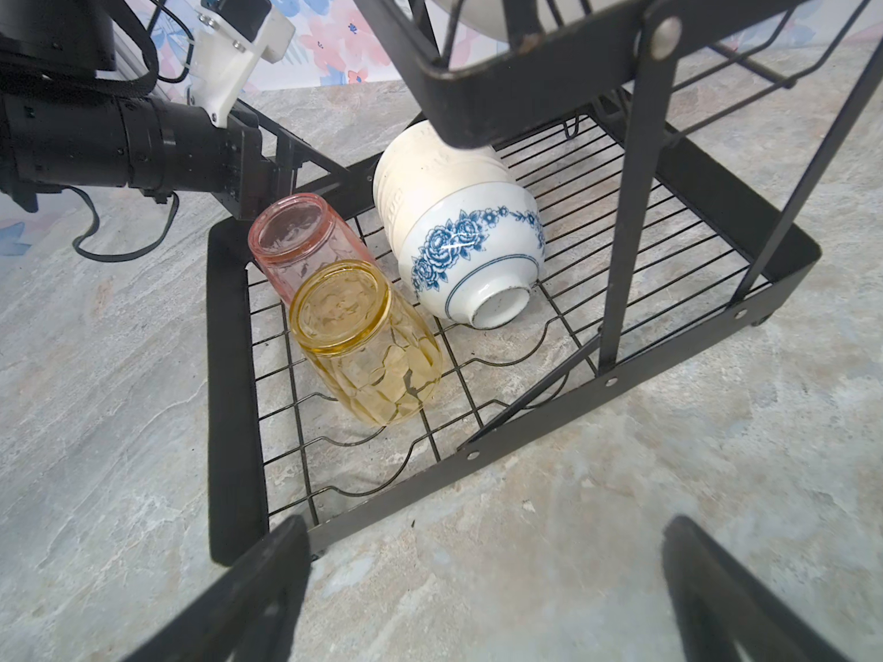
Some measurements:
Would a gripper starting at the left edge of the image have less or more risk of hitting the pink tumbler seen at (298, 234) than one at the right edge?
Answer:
more
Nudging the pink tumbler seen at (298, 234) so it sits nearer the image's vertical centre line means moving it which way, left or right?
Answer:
right
